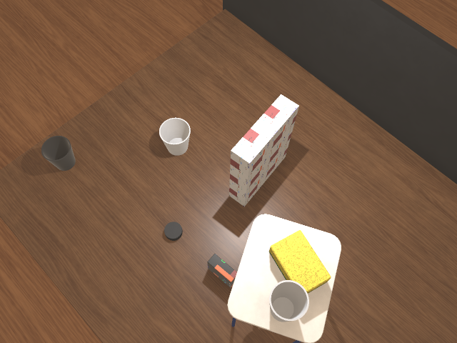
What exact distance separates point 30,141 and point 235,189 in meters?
1.65

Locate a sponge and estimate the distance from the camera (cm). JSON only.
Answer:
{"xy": [299, 261], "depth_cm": 84.7}

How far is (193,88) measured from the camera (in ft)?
4.63

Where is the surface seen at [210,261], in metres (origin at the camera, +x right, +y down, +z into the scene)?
(-0.045, 0.224, 1.097)

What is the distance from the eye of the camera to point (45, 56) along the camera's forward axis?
2.66 m

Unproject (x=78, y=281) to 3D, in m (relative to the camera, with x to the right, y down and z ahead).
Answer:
(-0.385, 0.284, 1.141)

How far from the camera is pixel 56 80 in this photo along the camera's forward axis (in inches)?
101.57

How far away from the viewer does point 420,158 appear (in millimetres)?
1312

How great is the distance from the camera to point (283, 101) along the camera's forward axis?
1.07 m

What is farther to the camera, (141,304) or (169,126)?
(169,126)

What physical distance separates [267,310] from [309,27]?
0.85 meters

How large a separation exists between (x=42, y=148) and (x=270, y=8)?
79.7cm

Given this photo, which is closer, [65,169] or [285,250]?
[285,250]

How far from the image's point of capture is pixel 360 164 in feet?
4.27

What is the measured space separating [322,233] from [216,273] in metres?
0.34

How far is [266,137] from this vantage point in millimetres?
1029

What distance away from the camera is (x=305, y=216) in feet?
4.03

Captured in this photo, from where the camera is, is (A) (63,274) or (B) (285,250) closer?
(B) (285,250)
